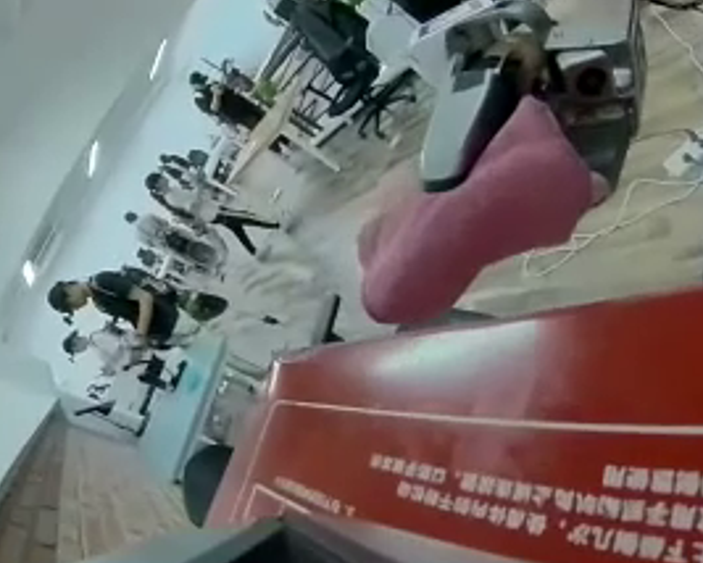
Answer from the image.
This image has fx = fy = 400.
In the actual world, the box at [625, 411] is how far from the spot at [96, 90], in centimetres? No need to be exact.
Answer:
368 centimetres.
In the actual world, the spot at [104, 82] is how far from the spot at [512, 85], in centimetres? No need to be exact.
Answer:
356 centimetres.
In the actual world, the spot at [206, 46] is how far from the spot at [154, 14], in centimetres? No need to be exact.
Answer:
91 centimetres.
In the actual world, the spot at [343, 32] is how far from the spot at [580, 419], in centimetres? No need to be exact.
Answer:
338 centimetres.
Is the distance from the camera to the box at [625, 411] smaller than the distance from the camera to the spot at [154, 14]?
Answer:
Yes.
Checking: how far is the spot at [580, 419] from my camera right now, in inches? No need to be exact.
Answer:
3 inches.
